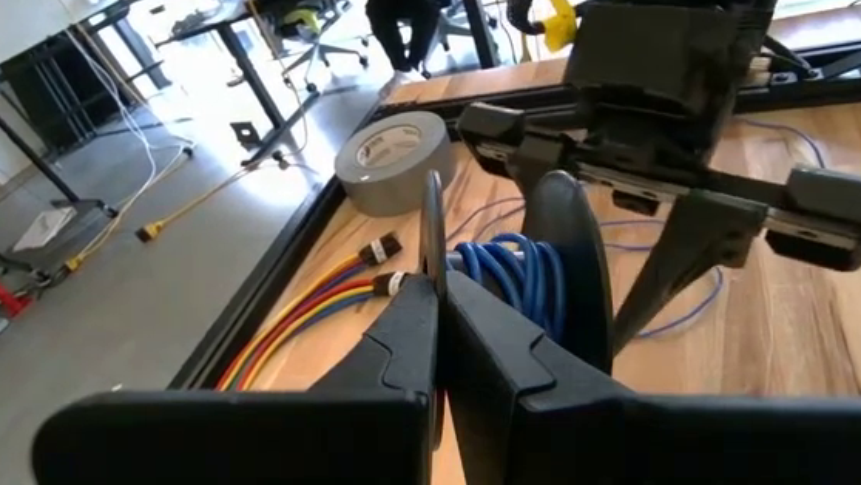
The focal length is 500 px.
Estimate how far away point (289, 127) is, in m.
3.15
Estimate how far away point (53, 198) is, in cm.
339.4
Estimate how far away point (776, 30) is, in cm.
53.7
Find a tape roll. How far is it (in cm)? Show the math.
Location: (394, 150)
Endpoints: (341, 183), (449, 147)
Size in the image = √((449 - 341)² + (183 - 147)²) = 114 px
Real size ≈ 12.6 cm
Depth = focal length × real size / size in the image = 500 × 12.6 / 114 = 55.3 cm
